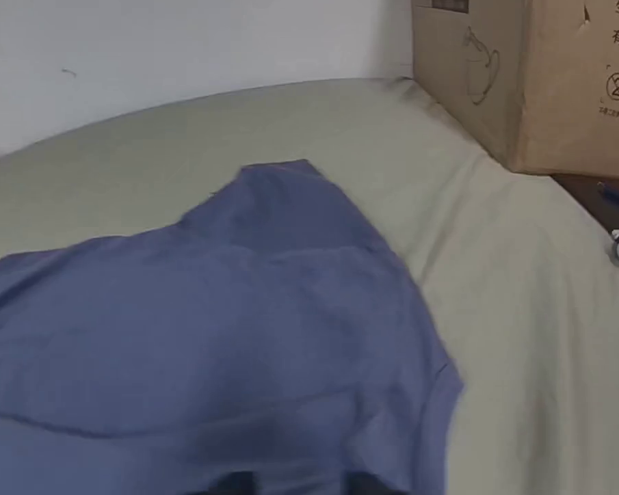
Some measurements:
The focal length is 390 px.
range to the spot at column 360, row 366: 9.7 inches
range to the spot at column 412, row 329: 10.5 inches
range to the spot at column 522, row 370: 9.2 inches
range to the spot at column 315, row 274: 12.7 inches
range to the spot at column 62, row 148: 32.9 inches
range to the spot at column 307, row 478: 7.3 inches
